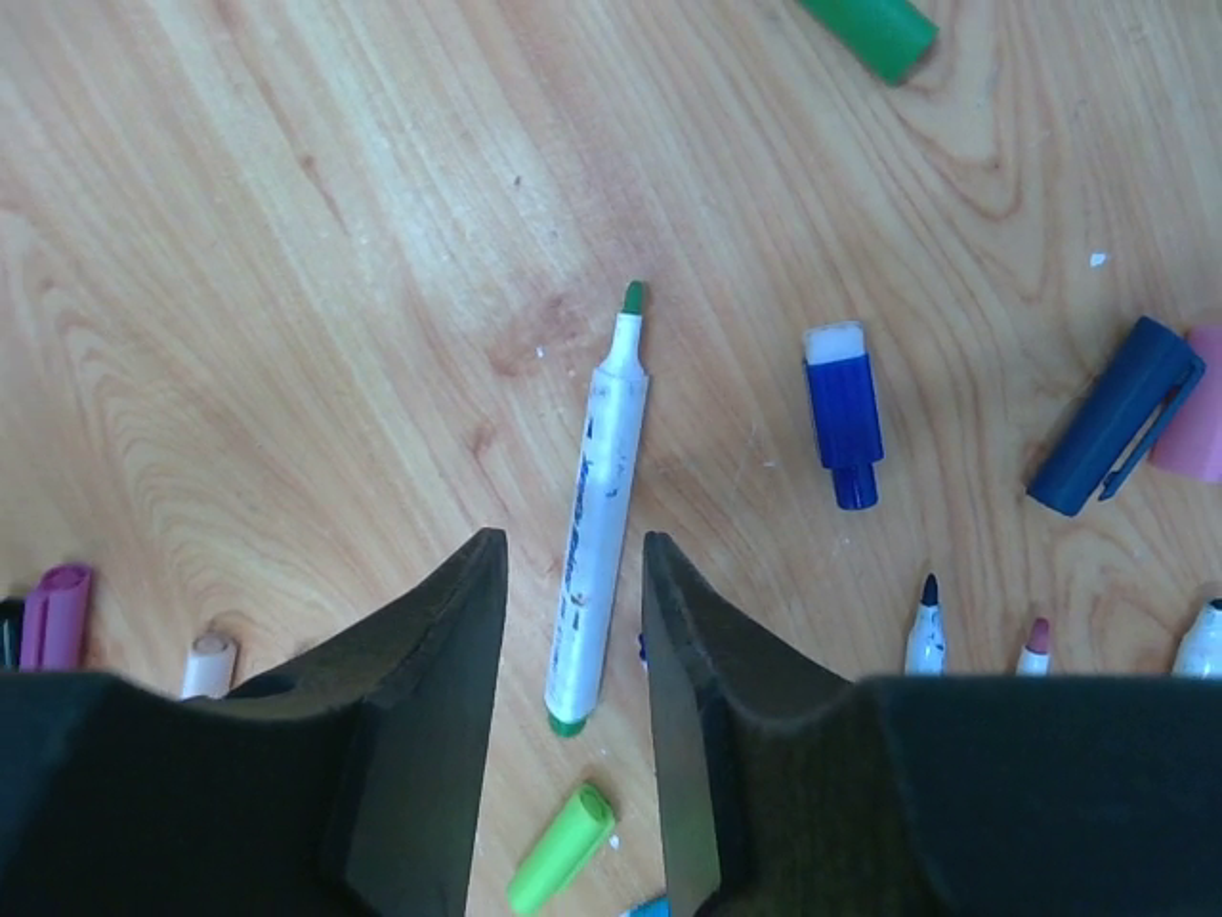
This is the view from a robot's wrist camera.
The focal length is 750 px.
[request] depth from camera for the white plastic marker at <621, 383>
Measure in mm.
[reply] Roughly 164 millimeters
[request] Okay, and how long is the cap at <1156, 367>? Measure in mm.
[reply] Roughly 40 millimeters
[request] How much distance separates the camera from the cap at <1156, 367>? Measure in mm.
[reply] Roughly 144 millimeters
